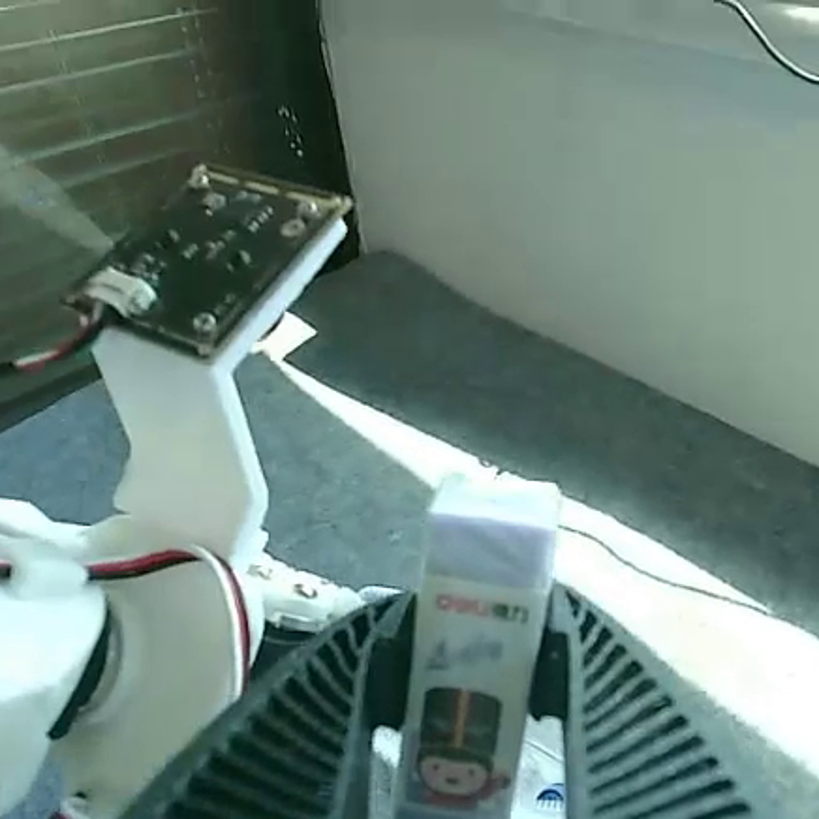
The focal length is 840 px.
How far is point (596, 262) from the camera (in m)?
0.592
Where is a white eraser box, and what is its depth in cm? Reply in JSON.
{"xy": [481, 566], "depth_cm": 11.6}
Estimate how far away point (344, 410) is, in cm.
61.7
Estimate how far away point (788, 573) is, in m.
0.482
